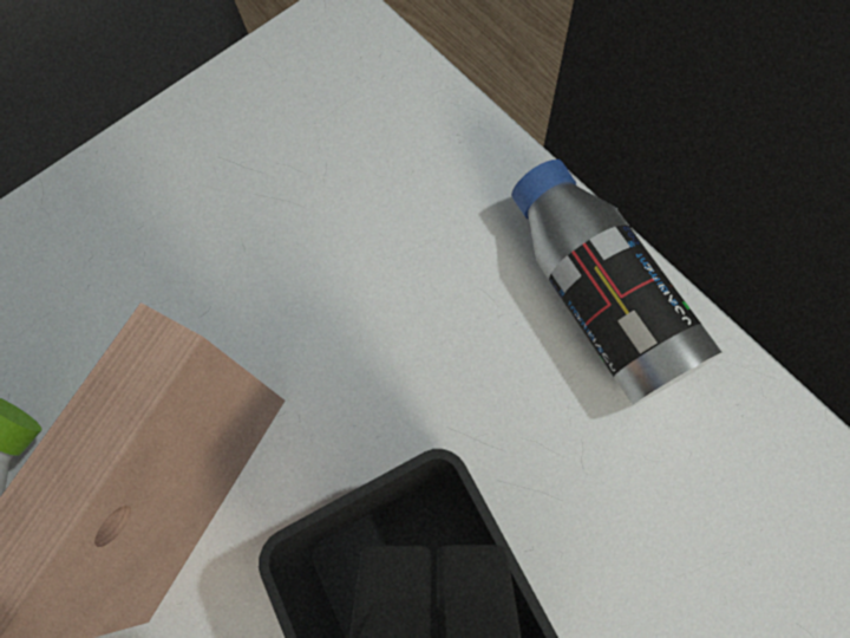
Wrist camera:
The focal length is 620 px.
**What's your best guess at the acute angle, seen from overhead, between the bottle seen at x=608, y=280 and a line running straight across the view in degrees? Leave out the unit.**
62

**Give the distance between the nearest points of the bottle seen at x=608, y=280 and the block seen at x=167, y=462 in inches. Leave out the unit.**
5.5

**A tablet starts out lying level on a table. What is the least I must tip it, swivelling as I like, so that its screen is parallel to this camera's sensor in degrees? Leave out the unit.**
20

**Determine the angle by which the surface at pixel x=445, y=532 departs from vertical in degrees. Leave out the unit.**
90

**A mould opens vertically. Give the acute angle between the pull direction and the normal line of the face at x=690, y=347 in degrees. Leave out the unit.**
9

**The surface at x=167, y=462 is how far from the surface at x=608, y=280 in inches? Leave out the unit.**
7.6

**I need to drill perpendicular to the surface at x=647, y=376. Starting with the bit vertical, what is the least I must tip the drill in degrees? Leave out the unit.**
47

